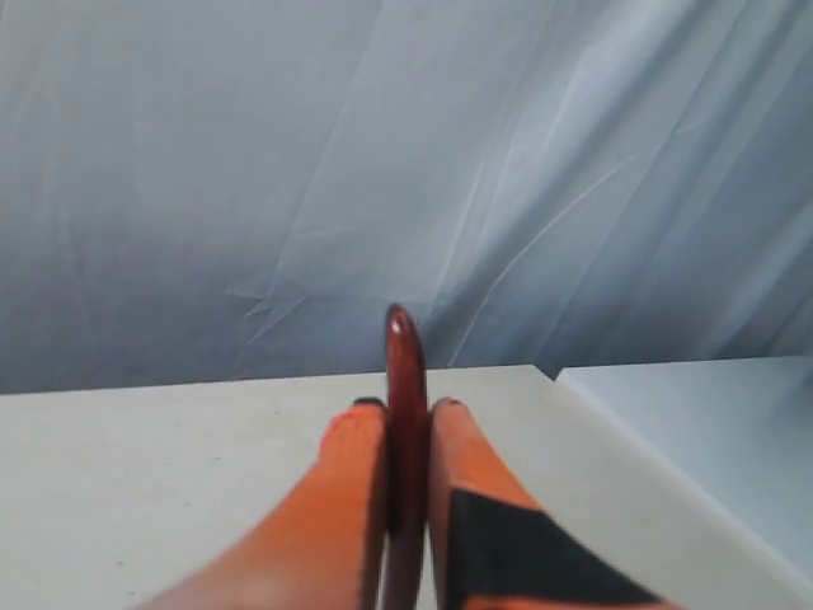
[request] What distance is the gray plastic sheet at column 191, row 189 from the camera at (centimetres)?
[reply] About 48.5 cm
